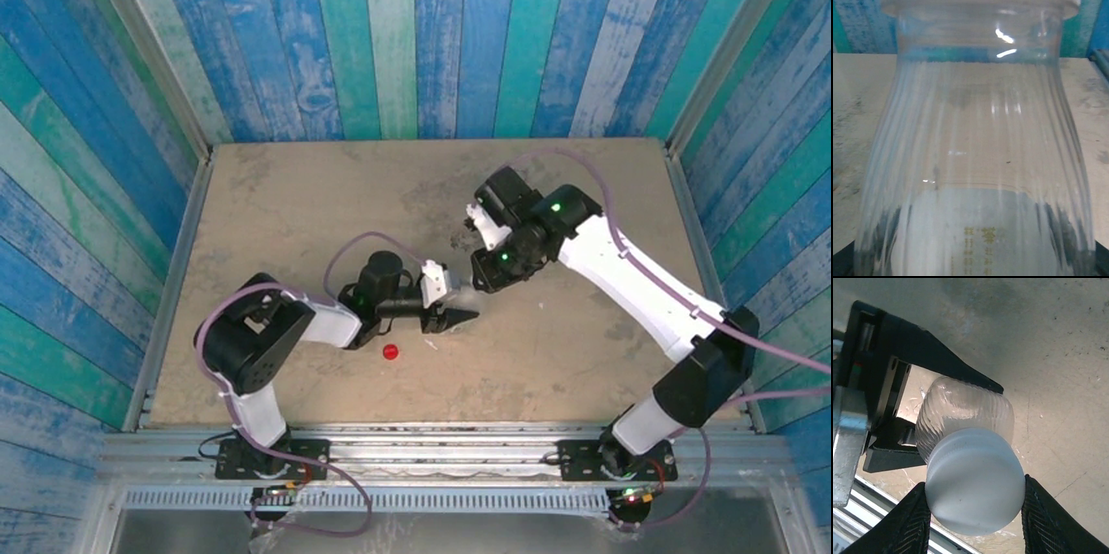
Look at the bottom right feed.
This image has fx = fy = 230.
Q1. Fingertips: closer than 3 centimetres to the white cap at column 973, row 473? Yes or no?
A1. Yes

